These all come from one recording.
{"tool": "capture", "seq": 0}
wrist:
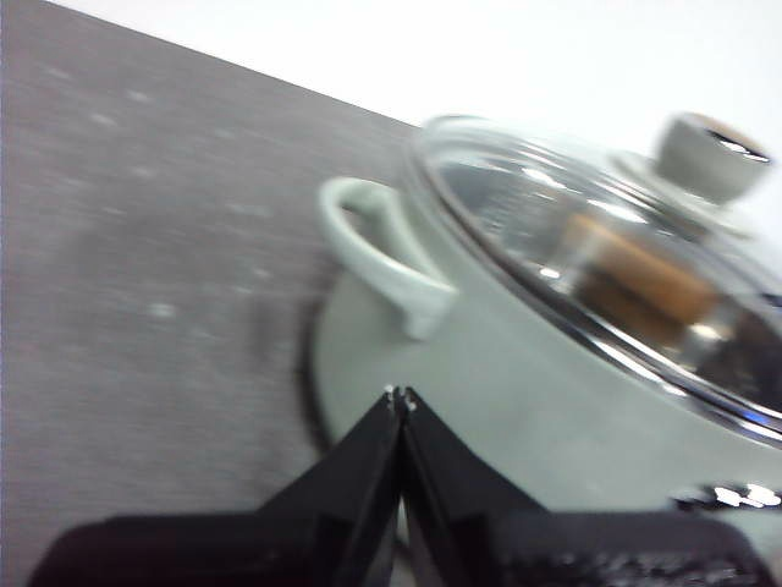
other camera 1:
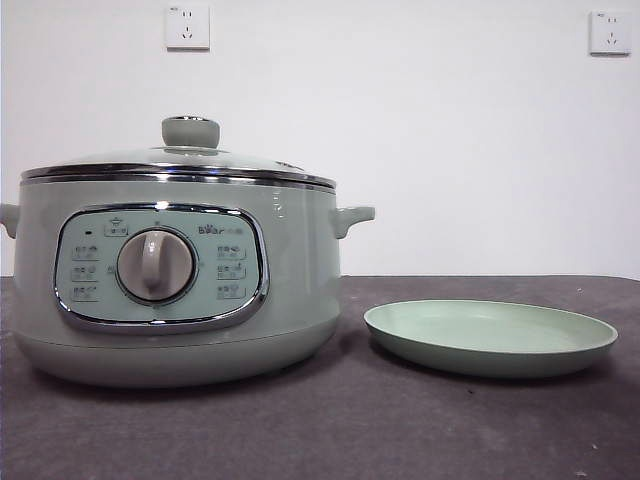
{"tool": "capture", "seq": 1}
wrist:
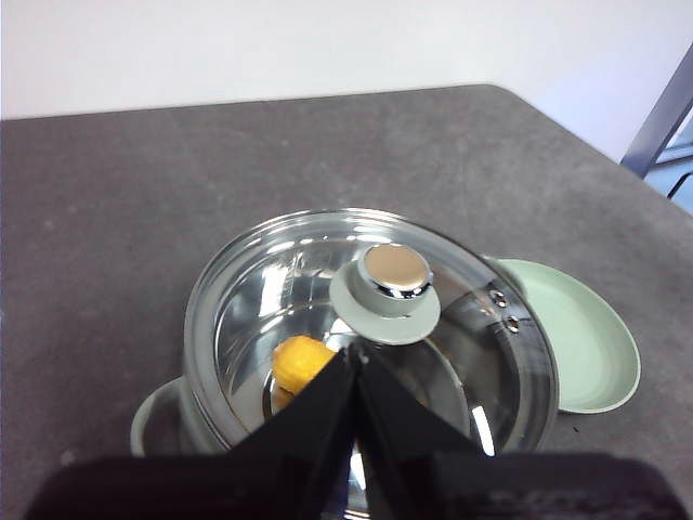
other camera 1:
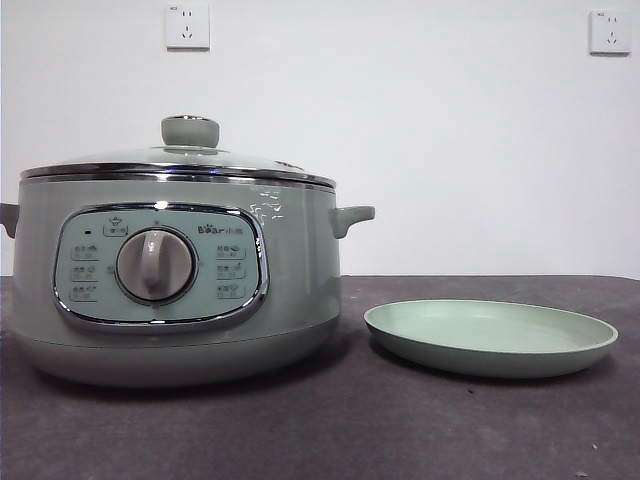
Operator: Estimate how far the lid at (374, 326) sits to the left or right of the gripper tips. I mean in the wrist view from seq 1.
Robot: Right by 11 millimetres
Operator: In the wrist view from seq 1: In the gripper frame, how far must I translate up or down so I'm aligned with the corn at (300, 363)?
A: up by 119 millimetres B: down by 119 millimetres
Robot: B
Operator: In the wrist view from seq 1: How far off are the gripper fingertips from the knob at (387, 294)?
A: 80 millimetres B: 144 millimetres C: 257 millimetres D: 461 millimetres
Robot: B
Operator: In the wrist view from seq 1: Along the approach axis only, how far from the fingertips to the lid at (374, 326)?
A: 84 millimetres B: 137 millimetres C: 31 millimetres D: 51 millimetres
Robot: B
